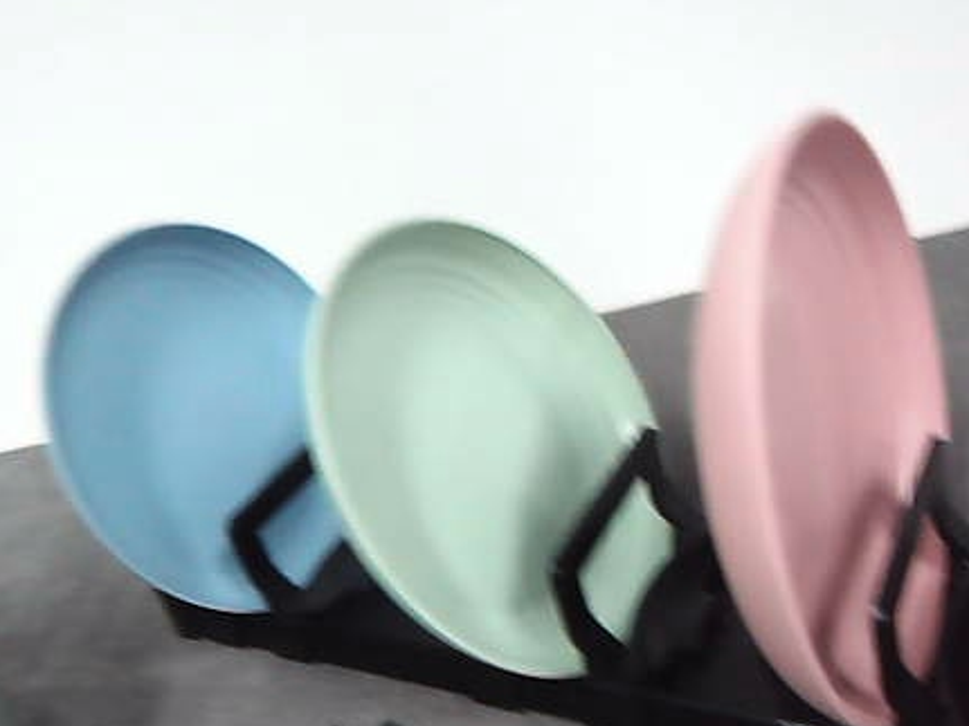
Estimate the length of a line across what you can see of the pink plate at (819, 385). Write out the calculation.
Physical size: about 18.3 cm
Edge pixels: (798, 126), (844, 722)
Apparent size = sqrt((844 - 798)^2 + (722 - 126)^2) = 598 px
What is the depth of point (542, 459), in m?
0.466
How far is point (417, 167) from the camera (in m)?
0.699
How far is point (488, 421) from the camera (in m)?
0.455
